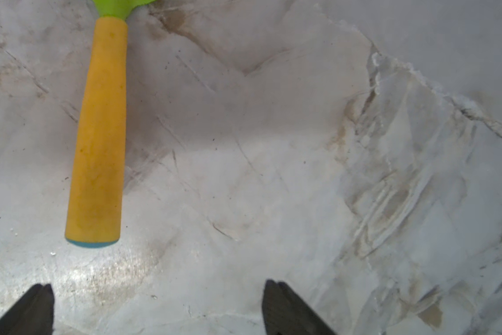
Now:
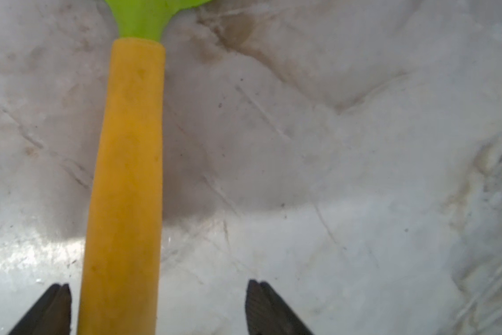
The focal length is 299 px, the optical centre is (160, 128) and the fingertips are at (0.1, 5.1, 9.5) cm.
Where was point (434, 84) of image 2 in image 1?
[307, 57]
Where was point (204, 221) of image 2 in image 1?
[158, 150]
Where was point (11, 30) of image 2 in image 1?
[32, 16]
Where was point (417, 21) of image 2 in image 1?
[290, 17]
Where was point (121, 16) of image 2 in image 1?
[101, 7]
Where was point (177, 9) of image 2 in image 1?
[135, 5]
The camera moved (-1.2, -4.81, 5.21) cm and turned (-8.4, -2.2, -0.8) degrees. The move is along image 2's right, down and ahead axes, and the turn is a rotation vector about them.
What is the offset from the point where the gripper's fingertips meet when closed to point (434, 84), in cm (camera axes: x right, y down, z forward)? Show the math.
Same point in image 1: (307, 57)
Lens distortion: small
With the camera's turn undone = (307, 57) rotated by (8.4, 2.2, 0.8) degrees = (330, 9)
Shift in x = 330 − 434 = -104 px
Pixels from centre = 330 − 160 = 170 px
Depth = (focal length × move right − pixels from centre × move ahead) ÷ shift = (299 × (-1.2) − 170 × 5.21) ÷ (-104) = (-358.8 − 885.7) ÷ (-104) = -1244.5 ÷ (-104) = 12.0 cm
Right of the camera ≈ 11.0 cm
Down from the camera ≈ -1.6 cm
Offset = (right, down, depth) − fingertips = (11.0, -1.6, 12.0) − (0.1, 5.1, 9.5) = (10.9, -6.7, 2.5) cm
Between the fingers? no
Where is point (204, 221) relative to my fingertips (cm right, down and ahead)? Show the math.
Same point in image 1: (158, 150)
Lens distortion: small
With the camera's turn undone = (158, 150) rotated by (8.4, 2.2, 0.8) degrees = (170, 106)
Shift in y = 106 − 221 = -115 px
Pixels from centre = 106 − 128 = -22 px
Depth = (focal length × move down − pixels from centre × move ahead) ÷ shift = (299 × (-4.81) − (-22) × 5.21) ÷ (-115) = (-1438.19 − (-114.62)) ÷ (-115) = -1323.57 ÷ (-115) = 11.5 cm
Right of the camera ≈ 1.7 cm
Down from the camera ≈ 3.4 cm
Offset = (right, down, depth) − fingertips = (1.7, 3.4, 11.5) − (0.1, 5.1, 9.5) = (1.6, -1.7, 2.0) cm
Between the fingers? no
